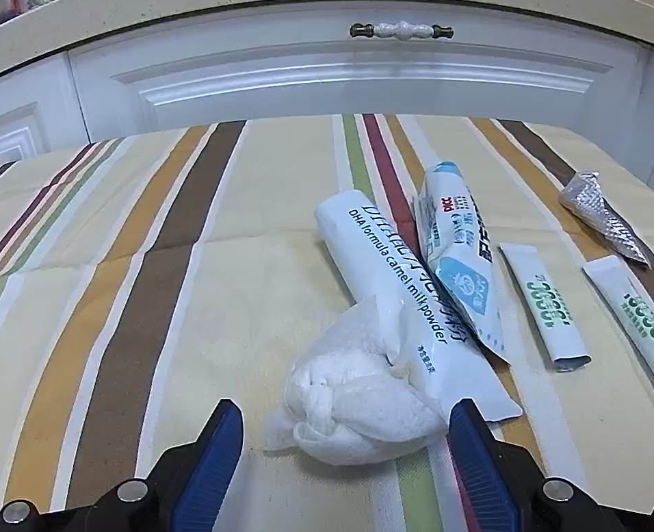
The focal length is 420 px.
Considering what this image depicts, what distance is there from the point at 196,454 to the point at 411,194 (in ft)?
0.734

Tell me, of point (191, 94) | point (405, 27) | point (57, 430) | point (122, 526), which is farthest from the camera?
point (191, 94)

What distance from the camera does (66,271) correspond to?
0.756 ft

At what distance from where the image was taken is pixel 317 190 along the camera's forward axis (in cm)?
28.3

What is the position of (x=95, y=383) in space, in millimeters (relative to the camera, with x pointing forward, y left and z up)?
(164, 105, -50)

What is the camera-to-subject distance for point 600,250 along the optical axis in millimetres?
221

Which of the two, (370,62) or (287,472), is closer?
(287,472)

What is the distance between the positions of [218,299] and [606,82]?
0.620 metres

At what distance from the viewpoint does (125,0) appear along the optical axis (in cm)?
35.3

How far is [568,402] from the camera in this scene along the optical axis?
0.144 m

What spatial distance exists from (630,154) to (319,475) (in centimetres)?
71.6

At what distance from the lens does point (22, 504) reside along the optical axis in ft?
0.200

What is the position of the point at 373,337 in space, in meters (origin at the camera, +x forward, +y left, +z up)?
(0.146, -0.016, -0.025)

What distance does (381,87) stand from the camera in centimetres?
48.2

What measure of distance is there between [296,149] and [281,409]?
0.245 meters

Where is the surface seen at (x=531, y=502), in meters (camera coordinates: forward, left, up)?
(0.066, -0.040, -0.046)

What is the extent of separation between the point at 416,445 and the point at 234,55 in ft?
1.485

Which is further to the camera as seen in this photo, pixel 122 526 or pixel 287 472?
pixel 287 472

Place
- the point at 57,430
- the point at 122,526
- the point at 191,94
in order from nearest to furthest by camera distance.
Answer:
the point at 122,526 → the point at 57,430 → the point at 191,94

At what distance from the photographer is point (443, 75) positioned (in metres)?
0.477

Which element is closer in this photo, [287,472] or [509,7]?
[287,472]

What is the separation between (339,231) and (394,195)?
0.088 m

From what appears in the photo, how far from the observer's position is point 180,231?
25.3 centimetres
